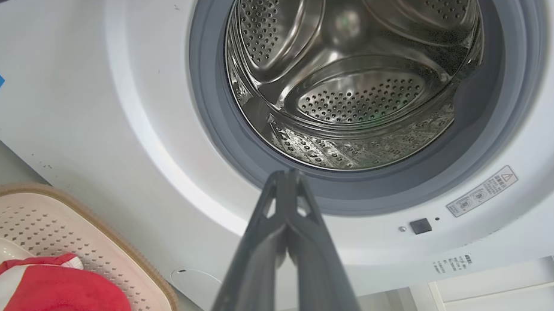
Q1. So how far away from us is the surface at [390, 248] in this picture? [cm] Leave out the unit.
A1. 41.0

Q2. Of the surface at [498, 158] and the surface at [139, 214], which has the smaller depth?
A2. surface at [498, 158]

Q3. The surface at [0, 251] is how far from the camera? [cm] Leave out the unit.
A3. 40.8

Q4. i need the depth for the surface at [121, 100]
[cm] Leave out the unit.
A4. 35.2

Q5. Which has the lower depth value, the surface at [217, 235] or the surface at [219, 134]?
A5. surface at [219, 134]

